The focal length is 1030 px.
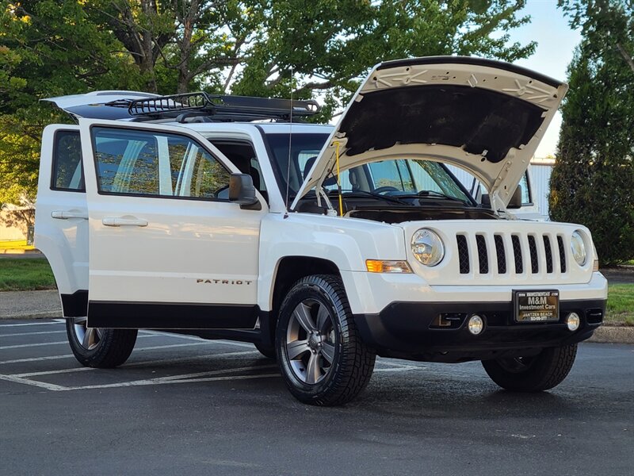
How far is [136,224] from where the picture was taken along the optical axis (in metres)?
7.50

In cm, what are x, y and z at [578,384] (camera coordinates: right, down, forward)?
(209, 117, 827)

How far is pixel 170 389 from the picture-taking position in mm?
7852

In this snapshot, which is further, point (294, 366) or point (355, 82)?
point (355, 82)

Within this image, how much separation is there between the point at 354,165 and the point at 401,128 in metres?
0.44

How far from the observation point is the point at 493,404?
289 inches

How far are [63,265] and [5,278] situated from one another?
10956 mm

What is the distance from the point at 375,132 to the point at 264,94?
13370mm

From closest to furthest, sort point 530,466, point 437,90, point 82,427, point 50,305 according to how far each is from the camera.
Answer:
point 530,466, point 82,427, point 437,90, point 50,305

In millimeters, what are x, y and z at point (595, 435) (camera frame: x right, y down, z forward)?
(1646, 1163, 6098)

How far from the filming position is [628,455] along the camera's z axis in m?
5.52

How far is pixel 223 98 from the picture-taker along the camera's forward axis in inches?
370

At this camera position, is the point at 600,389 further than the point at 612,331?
No

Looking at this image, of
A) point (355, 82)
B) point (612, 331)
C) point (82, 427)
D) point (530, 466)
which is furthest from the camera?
point (355, 82)

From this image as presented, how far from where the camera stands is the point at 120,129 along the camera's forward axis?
7859 mm

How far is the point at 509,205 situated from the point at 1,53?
12.9 meters

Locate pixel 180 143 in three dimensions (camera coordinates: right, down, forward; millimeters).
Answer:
(-1053, -730, 7953)

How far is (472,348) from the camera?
6.73 meters

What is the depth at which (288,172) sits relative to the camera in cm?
771

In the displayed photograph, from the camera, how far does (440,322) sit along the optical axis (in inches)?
259

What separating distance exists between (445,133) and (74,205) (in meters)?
3.05

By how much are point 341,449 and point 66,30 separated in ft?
51.4
